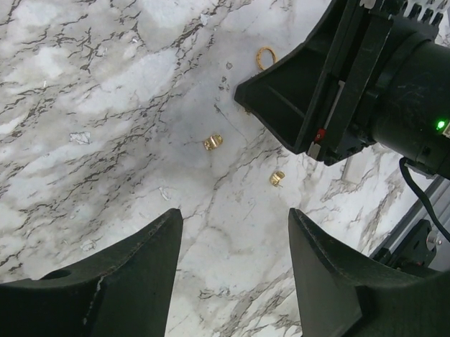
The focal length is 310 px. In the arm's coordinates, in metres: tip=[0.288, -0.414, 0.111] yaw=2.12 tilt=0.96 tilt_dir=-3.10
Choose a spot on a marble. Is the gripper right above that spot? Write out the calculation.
Marble: pixel (88, 82)
Spot straight below the gripper: (164, 194)
Gap right in the image: about -0.048 m
Gap up in the image: about 0.074 m
Image right, in the arm's axes = (cos(yaw), sin(yaw)) = (cos(2.12), sin(2.12)) = (-0.522, 0.853)
Image up, in the arm's axes = (-sin(yaw), cos(yaw)) = (-0.853, -0.522)
Move = gap right * image right + gap up * image up = -0.048 * (-0.522, 0.853) + 0.074 * (-0.853, -0.522) = (-0.038, -0.080) m
Goal = tip + move = (0.288, -0.414) + (-0.038, -0.080) = (0.250, -0.494) m
Distance to move = sqrt((-0.038)^2 + (-0.080)^2) = 0.089 m
Lined up (within 0.02 m)? 0.089 >= 0.02, so no
